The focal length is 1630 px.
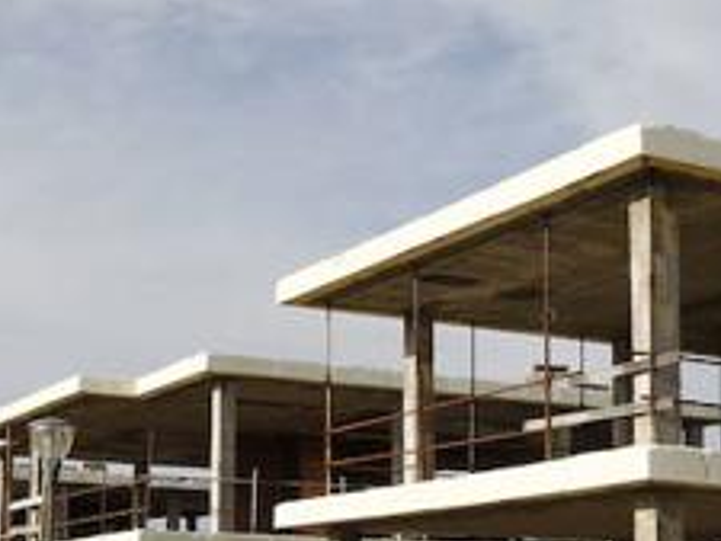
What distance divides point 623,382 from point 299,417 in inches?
497

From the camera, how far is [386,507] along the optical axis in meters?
20.9

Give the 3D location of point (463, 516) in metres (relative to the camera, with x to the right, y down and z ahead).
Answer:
(1.31, 3.19, 21.10)

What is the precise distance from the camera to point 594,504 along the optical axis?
63.1ft

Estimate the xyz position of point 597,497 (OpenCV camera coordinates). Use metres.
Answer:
(2.61, 2.53, 18.28)

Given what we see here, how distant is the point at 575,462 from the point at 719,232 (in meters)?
4.59

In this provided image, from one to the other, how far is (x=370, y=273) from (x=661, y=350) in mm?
5432

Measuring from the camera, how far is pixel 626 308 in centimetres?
2590

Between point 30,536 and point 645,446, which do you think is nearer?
point 645,446

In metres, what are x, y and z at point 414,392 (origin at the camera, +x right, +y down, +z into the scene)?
(0.76, 1.72, 23.03)

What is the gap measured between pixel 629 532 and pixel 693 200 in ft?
22.7

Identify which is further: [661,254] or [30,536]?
[30,536]

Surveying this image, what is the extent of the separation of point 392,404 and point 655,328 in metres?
17.8

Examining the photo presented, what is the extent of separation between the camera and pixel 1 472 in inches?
1567

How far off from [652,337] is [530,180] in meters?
2.36

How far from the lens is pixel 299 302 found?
23.4 metres

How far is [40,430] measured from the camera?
19.7 metres

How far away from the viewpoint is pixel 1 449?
40616mm

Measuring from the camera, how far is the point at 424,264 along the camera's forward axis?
2161 cm

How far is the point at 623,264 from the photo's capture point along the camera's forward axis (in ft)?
73.3
